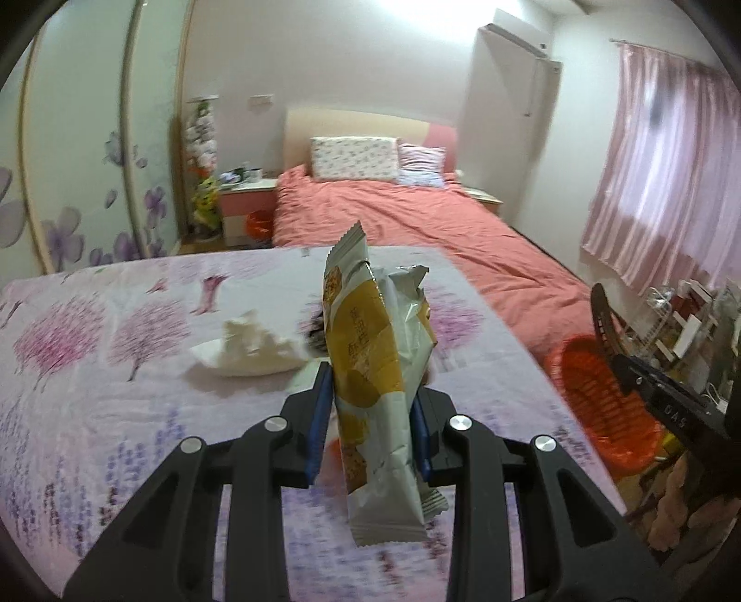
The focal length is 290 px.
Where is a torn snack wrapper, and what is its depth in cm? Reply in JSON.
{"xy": [382, 339], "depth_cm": 9.9}
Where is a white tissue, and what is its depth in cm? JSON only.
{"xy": [248, 350], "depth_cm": 26.3}
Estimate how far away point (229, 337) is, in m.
0.257
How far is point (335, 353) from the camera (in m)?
0.111
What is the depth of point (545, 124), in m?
2.206
